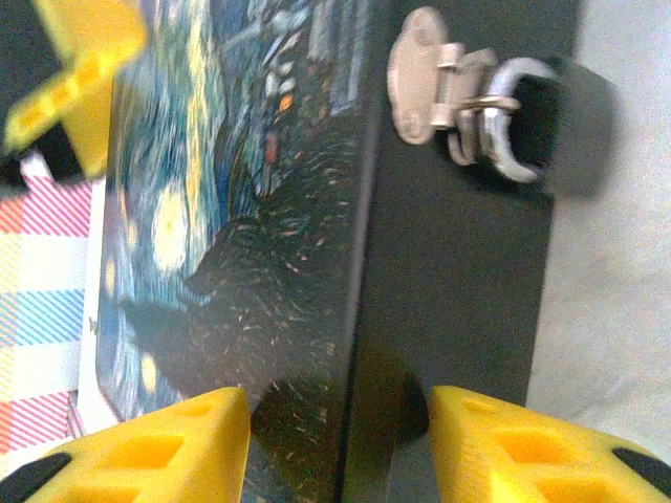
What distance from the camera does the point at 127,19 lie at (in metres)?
0.150

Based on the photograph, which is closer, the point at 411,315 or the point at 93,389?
the point at 411,315

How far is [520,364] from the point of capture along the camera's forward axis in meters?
0.119

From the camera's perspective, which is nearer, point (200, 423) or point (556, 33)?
point (200, 423)

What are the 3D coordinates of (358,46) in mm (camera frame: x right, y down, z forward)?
(5, -37, 73)

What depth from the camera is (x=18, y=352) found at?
62.6cm

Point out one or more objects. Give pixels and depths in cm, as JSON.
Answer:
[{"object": "black box", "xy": [451, 272], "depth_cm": 9.0}, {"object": "hasp", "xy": [419, 73], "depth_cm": 7.5}, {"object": "small dark padlock", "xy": [576, 130], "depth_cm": 9.8}]

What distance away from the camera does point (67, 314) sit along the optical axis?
2.169ft

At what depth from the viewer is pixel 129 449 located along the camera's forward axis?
0.070 m

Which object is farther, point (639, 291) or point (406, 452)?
point (639, 291)

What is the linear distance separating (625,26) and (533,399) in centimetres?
11.1

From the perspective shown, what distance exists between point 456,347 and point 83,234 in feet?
2.306

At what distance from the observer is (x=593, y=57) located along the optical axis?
118mm

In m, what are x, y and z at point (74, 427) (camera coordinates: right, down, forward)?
(-0.402, 0.274, 0.641)

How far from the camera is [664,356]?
0.105 m

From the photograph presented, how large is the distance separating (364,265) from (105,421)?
1.856ft

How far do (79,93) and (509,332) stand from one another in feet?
0.531

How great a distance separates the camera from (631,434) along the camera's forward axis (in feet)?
0.361
